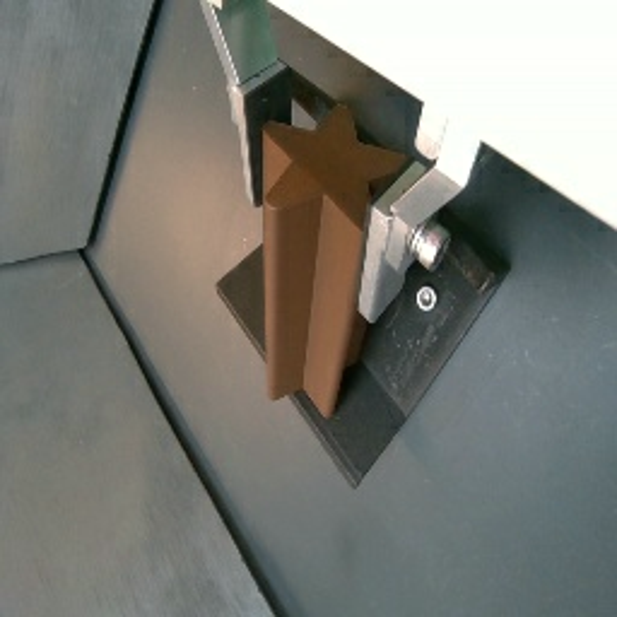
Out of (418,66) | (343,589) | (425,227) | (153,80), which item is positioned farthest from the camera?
(153,80)

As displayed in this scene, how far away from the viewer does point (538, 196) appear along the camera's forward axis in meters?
0.169

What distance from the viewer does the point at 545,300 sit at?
17.0cm

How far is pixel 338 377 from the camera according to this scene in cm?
17.7

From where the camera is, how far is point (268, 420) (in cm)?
26.2

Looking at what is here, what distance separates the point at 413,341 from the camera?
0.197 meters

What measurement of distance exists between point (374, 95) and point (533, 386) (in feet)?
0.454

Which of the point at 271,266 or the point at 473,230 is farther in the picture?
the point at 473,230

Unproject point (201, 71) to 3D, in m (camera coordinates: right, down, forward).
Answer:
(-0.073, -0.130, 0.273)

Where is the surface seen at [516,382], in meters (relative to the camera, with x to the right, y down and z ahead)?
(0.103, 0.027, 0.179)

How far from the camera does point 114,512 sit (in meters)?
0.283

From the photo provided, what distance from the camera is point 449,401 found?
19.6 centimetres

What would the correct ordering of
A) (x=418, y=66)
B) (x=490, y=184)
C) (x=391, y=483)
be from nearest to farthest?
(x=418, y=66), (x=490, y=184), (x=391, y=483)

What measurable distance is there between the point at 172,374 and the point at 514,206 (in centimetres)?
26.3

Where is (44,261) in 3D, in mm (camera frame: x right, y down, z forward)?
(-253, -35, 367)

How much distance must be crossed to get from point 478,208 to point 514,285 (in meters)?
0.032

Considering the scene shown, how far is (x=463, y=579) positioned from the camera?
198 mm

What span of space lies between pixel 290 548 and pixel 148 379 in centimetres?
16.6

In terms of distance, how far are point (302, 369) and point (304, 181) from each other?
0.285ft

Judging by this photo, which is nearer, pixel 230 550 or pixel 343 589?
pixel 343 589

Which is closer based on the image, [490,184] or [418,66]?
[418,66]

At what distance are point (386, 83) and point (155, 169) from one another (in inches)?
7.76

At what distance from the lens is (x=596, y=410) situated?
16.3 cm
